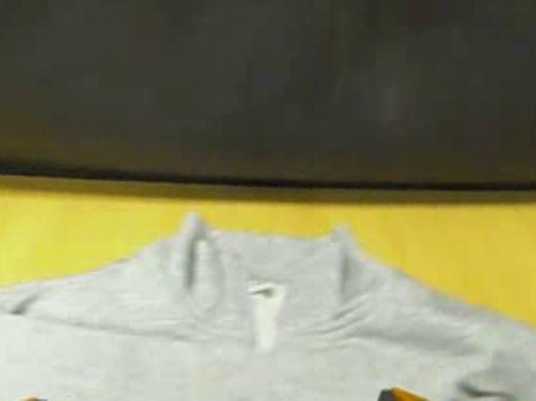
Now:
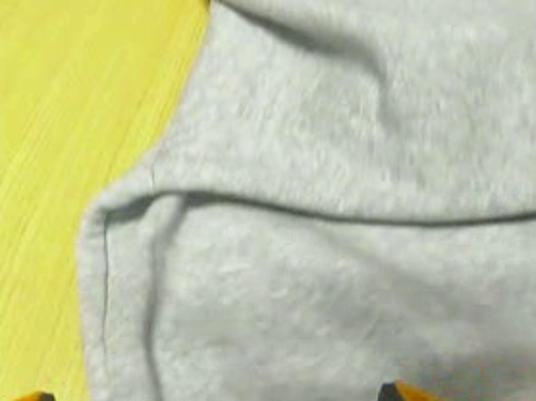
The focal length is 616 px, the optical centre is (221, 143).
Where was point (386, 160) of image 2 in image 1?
out of view
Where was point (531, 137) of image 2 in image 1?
out of view
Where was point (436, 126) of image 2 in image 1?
out of view
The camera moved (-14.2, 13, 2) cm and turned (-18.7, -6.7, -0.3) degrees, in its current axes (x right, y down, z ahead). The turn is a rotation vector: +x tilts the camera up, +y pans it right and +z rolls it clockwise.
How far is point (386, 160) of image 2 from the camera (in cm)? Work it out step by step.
In image 1: out of view, so can't triangulate
Depth by eye ≈ 22.4 cm
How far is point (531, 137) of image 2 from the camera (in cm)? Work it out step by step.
In image 1: out of view, so can't triangulate
Depth by eye ≈ 21.5 cm
